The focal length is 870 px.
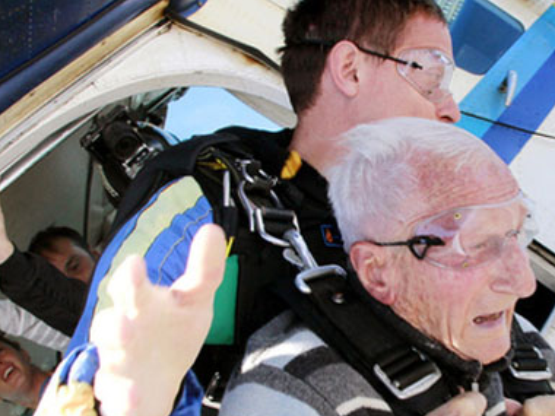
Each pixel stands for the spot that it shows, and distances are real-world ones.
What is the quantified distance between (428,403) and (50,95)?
1.66m

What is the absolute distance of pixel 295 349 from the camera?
1370 millimetres

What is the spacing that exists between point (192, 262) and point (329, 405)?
0.39m

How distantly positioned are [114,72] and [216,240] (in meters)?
1.94

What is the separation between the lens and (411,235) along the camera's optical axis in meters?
1.45

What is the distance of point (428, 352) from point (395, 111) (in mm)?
634

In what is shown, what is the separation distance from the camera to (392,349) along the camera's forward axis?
1377 mm

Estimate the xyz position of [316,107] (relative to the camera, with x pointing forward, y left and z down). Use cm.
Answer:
(198, -9, -22)

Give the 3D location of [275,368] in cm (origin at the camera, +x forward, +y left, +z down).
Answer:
(135, 0, 25)

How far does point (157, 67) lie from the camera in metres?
3.03

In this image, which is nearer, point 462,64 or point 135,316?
point 135,316

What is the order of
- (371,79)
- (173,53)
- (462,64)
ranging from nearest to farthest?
1. (371,79)
2. (173,53)
3. (462,64)

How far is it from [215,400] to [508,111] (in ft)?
8.20

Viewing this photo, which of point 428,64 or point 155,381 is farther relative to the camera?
point 428,64

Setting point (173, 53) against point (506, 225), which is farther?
point (173, 53)

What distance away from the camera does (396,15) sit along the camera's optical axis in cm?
200

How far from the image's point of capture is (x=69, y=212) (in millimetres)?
4356

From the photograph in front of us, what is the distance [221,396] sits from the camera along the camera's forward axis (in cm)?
149

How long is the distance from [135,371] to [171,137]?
116 inches

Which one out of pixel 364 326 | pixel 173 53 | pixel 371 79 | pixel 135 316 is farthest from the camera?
pixel 173 53

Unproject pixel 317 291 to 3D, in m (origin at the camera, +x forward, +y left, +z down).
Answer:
(1.44, -0.07, 0.14)

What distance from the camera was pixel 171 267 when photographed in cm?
149

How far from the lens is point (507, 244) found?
1.45 meters
